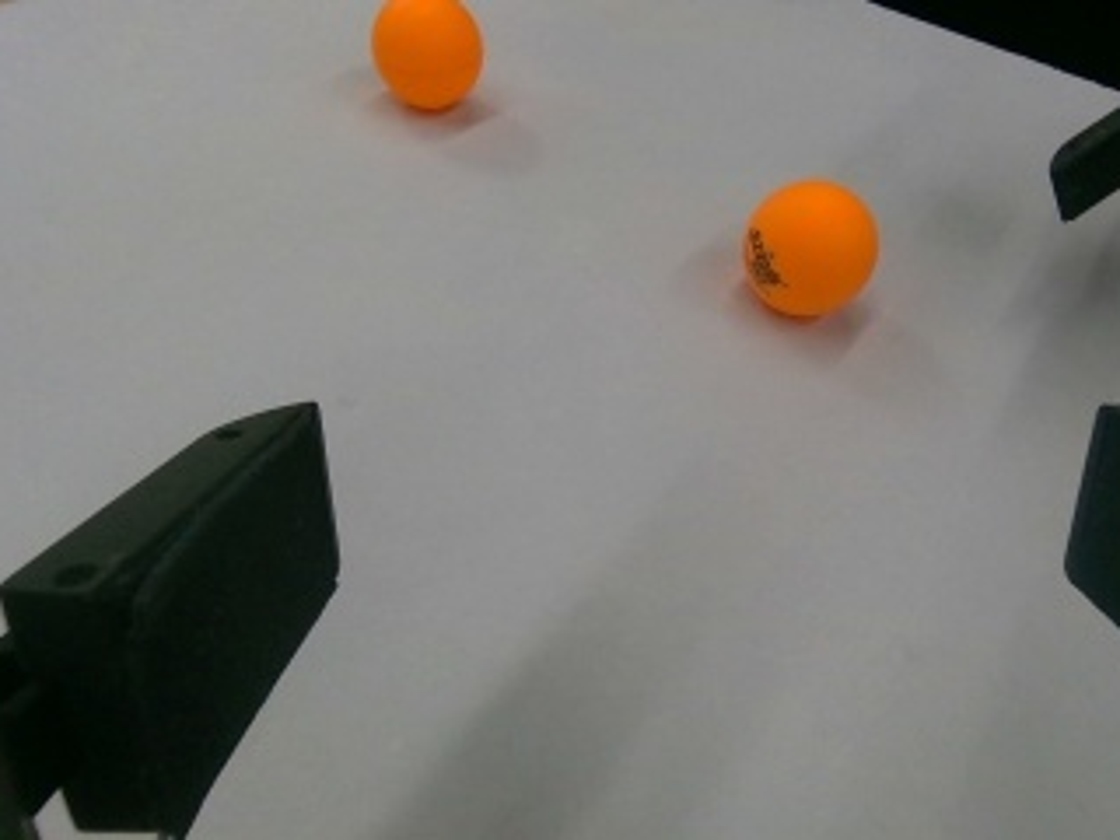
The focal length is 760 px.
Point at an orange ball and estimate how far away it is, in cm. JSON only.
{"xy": [813, 225], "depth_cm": 21.4}
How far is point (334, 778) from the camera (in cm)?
13.6
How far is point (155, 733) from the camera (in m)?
0.062
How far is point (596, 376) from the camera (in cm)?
21.1
